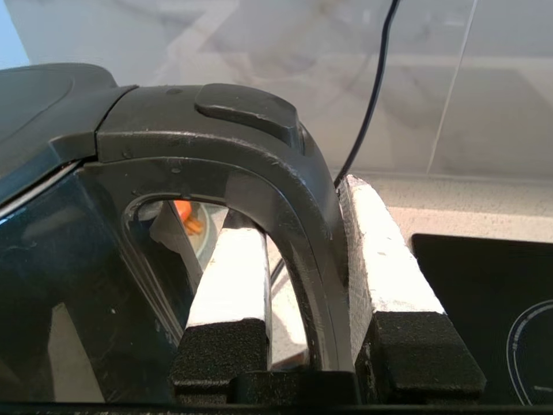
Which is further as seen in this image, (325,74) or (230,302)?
(325,74)

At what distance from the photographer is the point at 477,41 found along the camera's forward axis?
0.389 m

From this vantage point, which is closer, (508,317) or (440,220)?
(508,317)

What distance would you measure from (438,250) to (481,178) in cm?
12.5

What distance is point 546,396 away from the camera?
0.997 feet

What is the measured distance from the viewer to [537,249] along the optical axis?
1.410 ft

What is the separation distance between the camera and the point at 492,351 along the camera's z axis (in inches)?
13.23

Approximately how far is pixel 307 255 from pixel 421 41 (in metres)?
0.372

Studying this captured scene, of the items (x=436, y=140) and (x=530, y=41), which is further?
(x=436, y=140)

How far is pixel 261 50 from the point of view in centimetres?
42.0

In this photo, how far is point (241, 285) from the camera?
0.086 m

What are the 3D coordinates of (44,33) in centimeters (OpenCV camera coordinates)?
(-27.5, -20.6, 43.6)

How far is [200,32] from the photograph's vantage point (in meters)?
0.416

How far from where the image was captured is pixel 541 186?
47.5 cm

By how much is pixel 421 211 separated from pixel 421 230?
1.39 inches

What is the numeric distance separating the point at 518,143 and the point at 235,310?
48.6cm

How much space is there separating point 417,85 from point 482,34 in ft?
0.247

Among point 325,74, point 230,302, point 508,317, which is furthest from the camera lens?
point 325,74

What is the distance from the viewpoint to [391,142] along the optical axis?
1.535 feet

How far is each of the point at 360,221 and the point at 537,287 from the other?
0.389 metres

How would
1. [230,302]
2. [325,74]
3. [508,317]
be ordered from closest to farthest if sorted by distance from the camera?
[230,302] → [508,317] → [325,74]

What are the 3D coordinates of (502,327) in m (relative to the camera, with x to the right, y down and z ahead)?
(0.214, 0.114, 0.354)

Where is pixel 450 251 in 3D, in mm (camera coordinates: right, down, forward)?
(200, 51, 431)
